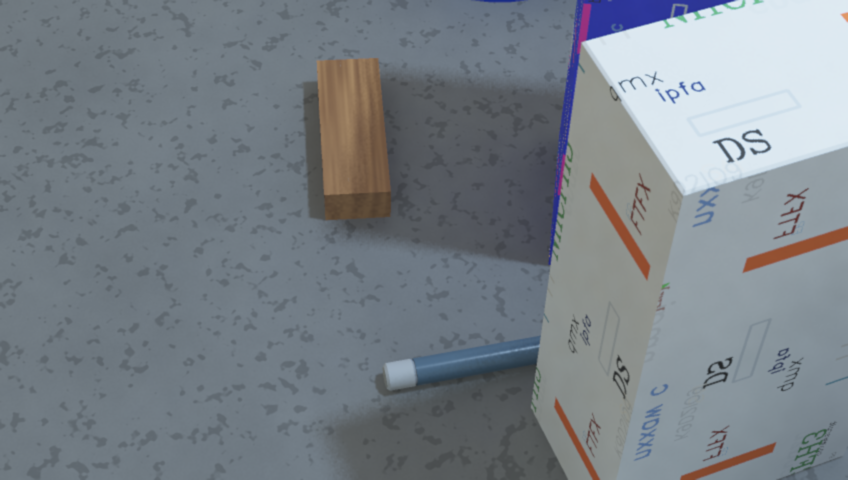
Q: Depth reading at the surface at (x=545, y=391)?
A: Along the camera's viewing axis, the surface at (x=545, y=391) is 0.518m out.
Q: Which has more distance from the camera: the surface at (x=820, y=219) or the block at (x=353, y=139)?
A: In this photo, of the block at (x=353, y=139) and the surface at (x=820, y=219), the more distant one is the block at (x=353, y=139).
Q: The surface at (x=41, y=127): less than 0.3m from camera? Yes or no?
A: No
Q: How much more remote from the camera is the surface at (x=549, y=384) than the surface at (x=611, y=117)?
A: The distance from the camera to the surface at (x=549, y=384) exceeds that to the surface at (x=611, y=117) by 0.116m.
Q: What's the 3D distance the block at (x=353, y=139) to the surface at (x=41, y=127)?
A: Measured point to point, the block at (x=353, y=139) and the surface at (x=41, y=127) are 0.134m apart.
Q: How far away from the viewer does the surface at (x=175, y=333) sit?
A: The camera is separated from the surface at (x=175, y=333) by 0.559m.
